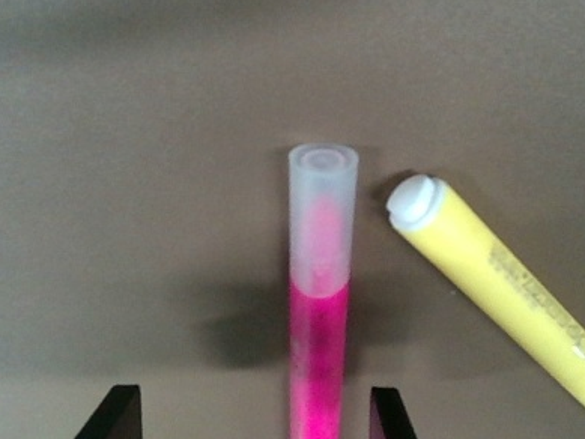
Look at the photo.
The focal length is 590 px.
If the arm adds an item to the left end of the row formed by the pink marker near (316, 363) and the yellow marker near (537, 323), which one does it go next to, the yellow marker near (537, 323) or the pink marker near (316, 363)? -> the pink marker
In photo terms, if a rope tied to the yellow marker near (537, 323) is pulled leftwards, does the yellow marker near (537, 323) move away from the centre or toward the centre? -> toward the centre
